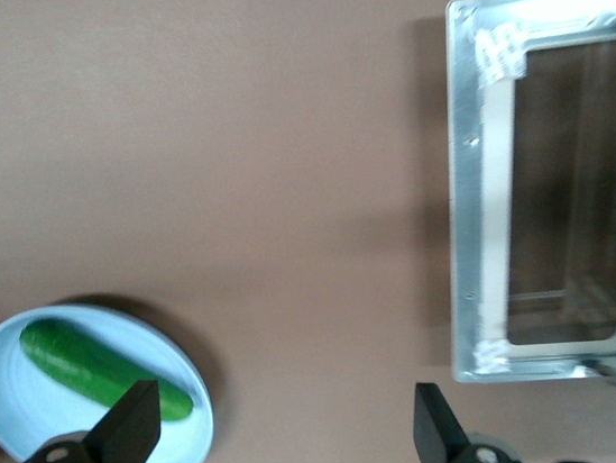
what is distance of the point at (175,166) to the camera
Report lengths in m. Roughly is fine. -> about 0.34 m
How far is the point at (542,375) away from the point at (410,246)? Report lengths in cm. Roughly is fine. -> about 17 cm
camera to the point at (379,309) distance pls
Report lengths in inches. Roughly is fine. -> about 15 in
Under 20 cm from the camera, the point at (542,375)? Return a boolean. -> false
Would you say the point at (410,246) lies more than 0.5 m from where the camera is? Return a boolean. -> false
